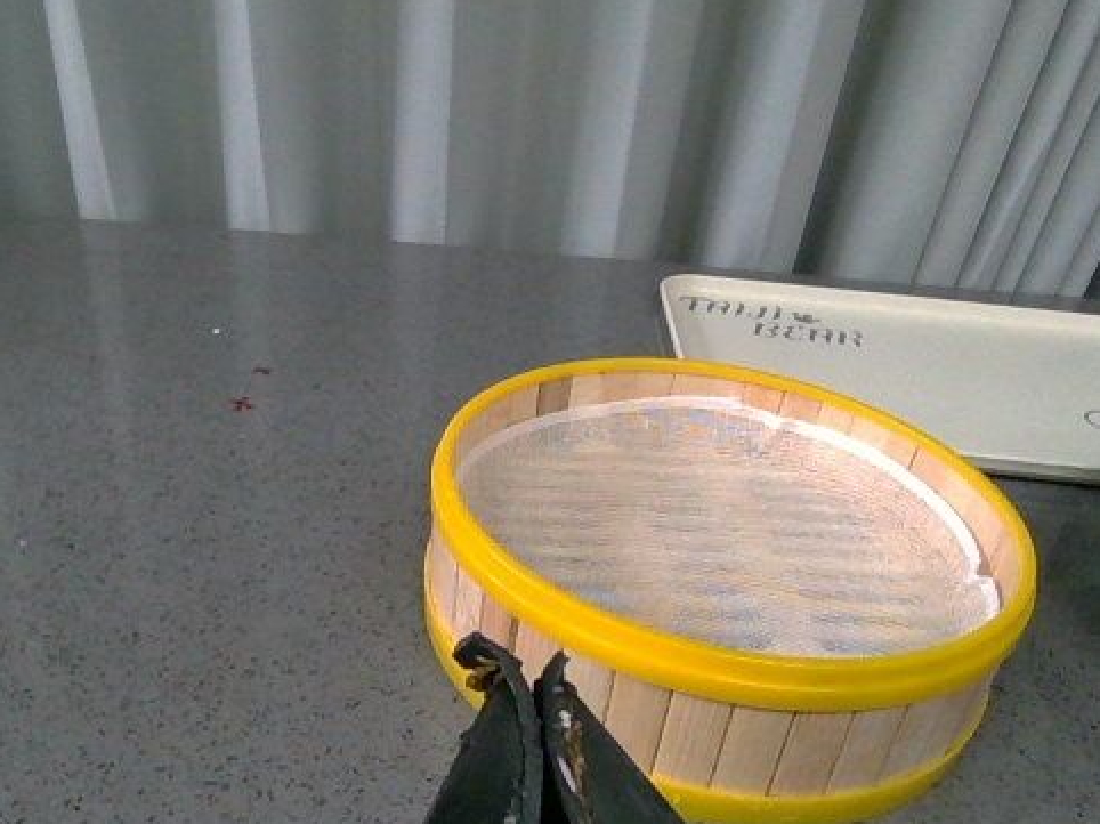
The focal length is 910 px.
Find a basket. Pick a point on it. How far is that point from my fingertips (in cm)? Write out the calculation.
Where the fingertips would meet: pixel (512, 708), depth ~ 10.2 cm
Basket: pixel (781, 736), depth ~ 26.6 cm
Forward = object depth - fingertip depth = 26.6 - 10.2 = 16.4 cm
Right of the fingertips ~ 9.3 cm
Down from the fingertips ~ 4.3 cm
Total distance = sqrt(forward**2 + right**2 + down**2) = sqrt(16.4**2 + 9.3**2 + 4.3**2) = 19.3 cm
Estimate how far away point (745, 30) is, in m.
0.701
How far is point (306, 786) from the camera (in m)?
0.291
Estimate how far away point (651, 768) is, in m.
0.283
